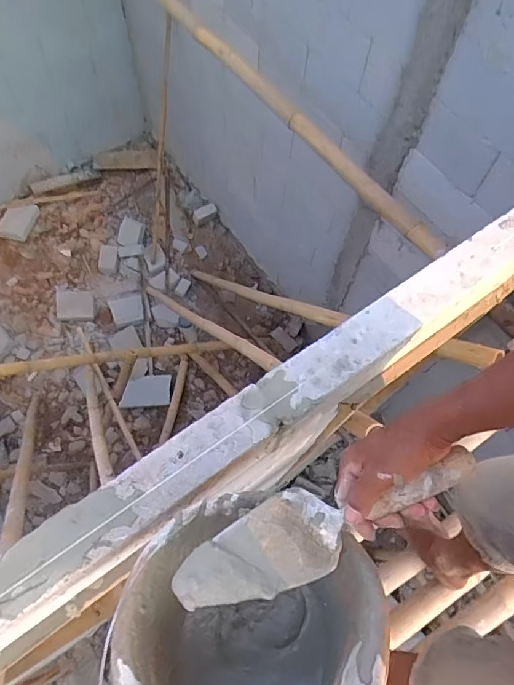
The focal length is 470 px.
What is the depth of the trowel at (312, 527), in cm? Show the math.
Endpoints: (214, 605), (455, 446)
Actual size ≈ 28.6 cm
Apparent size = √((455 − 214)² + (605 − 446)²) = 289 px
Distance from the camera = focal length × actual size / apparent size = 470 × 28.6 / 289 = 46.5 cm
